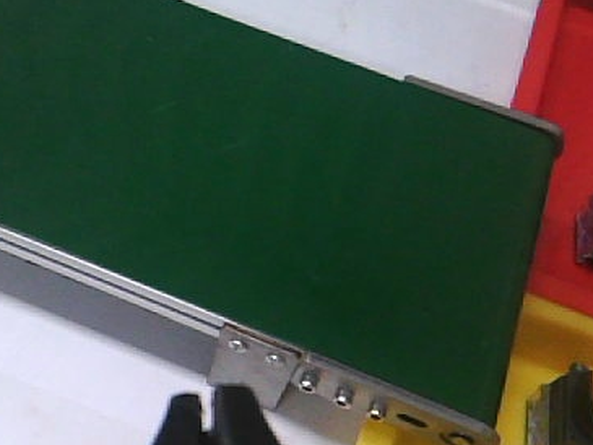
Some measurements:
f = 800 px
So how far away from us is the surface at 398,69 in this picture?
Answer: approx. 48.9 cm
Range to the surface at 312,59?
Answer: approx. 38.9 cm
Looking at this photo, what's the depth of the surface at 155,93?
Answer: approx. 36.3 cm
